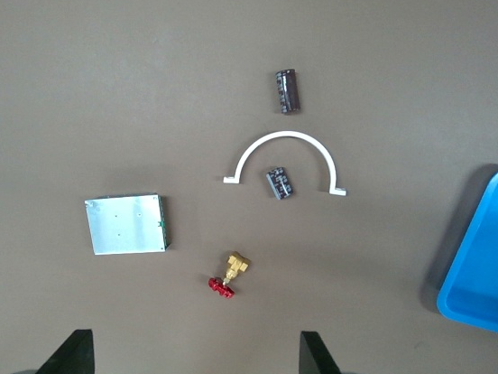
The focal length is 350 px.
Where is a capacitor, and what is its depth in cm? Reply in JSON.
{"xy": [288, 90], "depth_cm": 52.9}
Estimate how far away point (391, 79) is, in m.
0.533
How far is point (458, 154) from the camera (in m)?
0.548
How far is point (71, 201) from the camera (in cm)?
63.6
